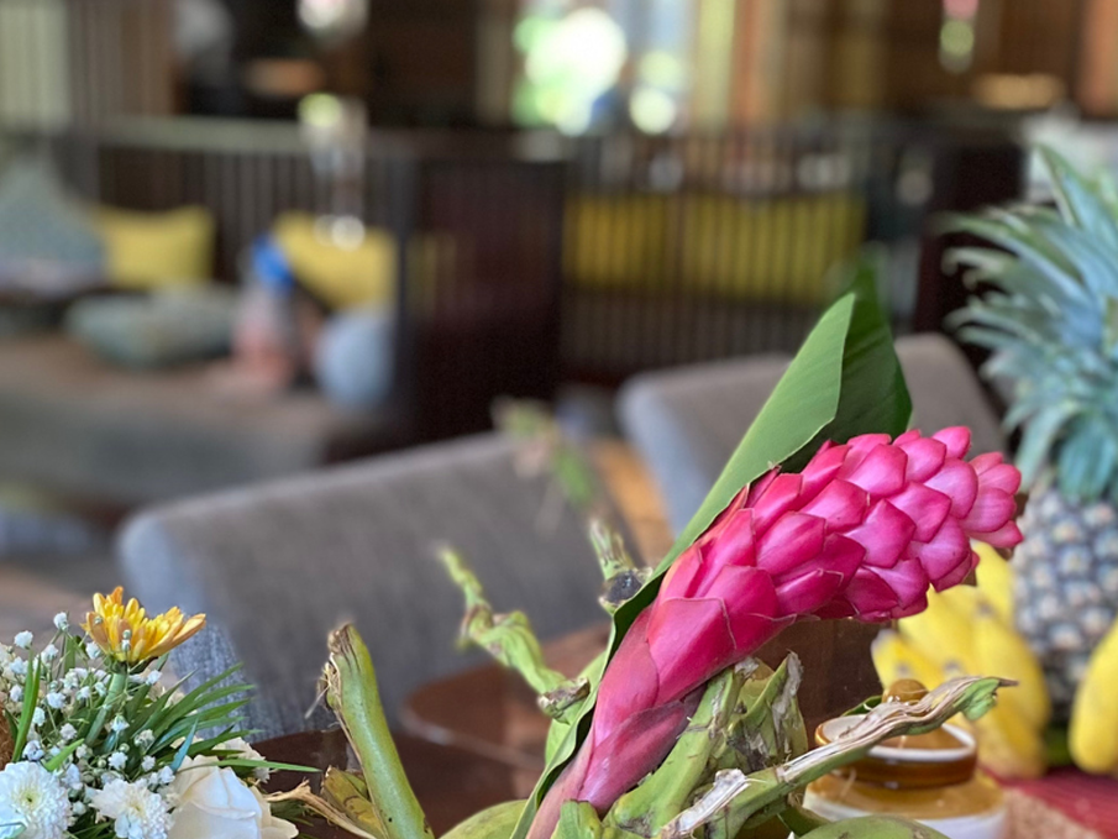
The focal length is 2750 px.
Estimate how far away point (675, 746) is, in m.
0.99
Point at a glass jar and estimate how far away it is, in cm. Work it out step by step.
Position in the image: (919, 786)
Edges: (811, 781), (1008, 802)
Span in the image = sqrt((1008 - 811)^2 + (802 - 781)^2) = 198 px
Actual span ≈ 9.6 cm
Distance from the camera = focal length * actual span / span in the image = 2750 * 9.6 / 198 = 133.3 cm
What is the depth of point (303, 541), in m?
1.95
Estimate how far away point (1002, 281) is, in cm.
182.3
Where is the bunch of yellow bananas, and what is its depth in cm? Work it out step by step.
Position in the image: (992, 653)
Edges: (927, 604), (1103, 769)
Span in the image = sqrt((1103 - 927)^2 + (769 - 604)^2) = 241 px
Actual span ≈ 14.5 cm
Distance from the camera = focal length * actual span / span in the image = 2750 * 14.5 / 241 = 165.5 cm
